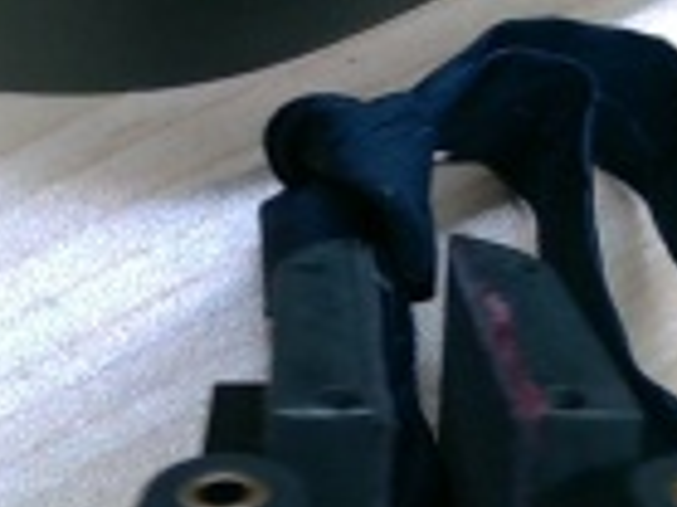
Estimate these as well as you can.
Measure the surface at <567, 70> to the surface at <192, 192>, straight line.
Approx. 43 millimetres.
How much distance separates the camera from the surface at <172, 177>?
Approx. 121 millimetres.
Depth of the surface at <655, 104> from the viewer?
Approx. 112 millimetres.
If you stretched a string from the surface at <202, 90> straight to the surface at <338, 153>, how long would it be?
Approx. 31 millimetres.
